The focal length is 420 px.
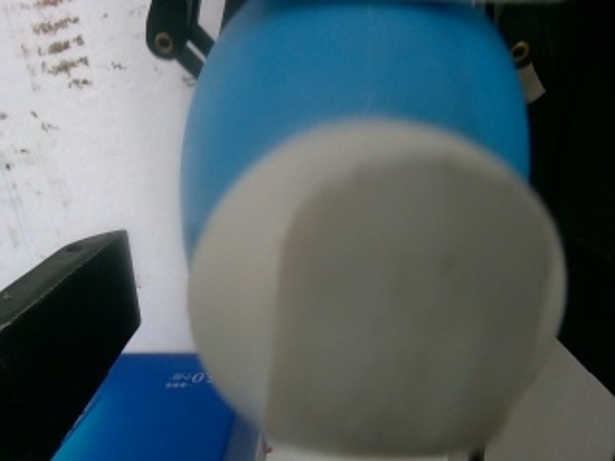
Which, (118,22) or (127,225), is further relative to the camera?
(127,225)

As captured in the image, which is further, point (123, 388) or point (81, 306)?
point (123, 388)

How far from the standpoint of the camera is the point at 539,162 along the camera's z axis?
1.492 feet

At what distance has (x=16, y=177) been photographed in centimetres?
26.9

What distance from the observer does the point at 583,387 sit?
1059 millimetres

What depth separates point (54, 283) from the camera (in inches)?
2.80

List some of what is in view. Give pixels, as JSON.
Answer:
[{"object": "white cap", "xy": [371, 296]}]

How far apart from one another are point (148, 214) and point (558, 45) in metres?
0.444

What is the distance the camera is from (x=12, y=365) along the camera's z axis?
61 millimetres

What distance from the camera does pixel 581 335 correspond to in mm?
86

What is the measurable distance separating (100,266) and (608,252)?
0.329ft

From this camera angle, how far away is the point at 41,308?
2.64 inches

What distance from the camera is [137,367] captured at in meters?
0.291

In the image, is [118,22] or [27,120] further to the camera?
[27,120]

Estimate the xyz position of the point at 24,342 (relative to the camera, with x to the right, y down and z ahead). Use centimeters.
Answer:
(-4.4, 1.7, 6.3)

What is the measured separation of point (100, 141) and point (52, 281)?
0.216m

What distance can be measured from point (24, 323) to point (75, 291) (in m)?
0.013

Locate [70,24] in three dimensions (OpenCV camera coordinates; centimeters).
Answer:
(-13.8, -12.0, 23.8)
